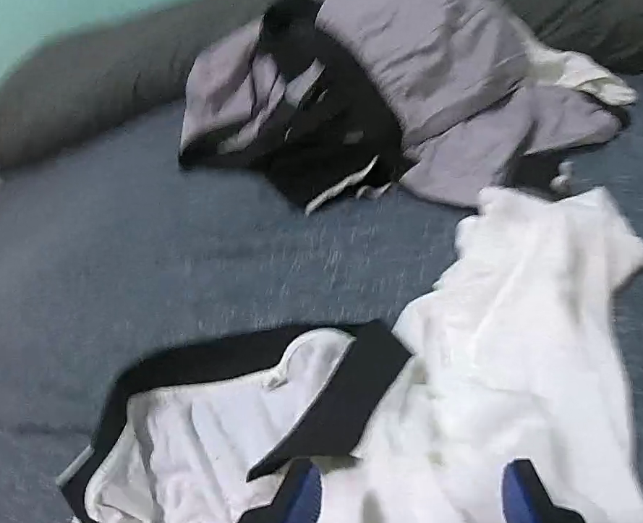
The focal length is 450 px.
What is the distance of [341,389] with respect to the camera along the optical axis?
0.20 metres

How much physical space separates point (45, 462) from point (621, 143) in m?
0.62

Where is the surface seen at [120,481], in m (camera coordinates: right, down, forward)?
(-0.125, 0.119, 0.219)

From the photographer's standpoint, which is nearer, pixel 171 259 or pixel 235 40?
pixel 171 259

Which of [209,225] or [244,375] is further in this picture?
[209,225]

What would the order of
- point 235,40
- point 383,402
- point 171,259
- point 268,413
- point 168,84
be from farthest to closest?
point 168,84 > point 235,40 > point 171,259 > point 268,413 > point 383,402

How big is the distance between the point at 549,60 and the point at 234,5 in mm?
528

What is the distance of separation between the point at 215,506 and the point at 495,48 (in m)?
0.49

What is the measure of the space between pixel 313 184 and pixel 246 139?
0.470 ft

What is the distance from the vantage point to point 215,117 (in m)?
0.59

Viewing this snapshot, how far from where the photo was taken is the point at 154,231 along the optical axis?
1.529 ft

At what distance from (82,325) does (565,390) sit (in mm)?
404

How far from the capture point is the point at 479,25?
1.418ft

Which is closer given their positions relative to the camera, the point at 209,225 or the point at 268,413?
the point at 268,413

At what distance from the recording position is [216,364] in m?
0.29

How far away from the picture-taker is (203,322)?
0.34 metres

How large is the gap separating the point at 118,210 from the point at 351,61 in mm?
336

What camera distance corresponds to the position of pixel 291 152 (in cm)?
45.1

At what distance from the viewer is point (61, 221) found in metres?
0.59

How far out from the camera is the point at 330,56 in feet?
1.47

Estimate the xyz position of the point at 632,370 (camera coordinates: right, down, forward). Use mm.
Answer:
(181, 58, 208)

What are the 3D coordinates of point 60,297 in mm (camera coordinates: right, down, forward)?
(-294, 23, 435)

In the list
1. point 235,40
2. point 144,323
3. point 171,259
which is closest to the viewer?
point 144,323
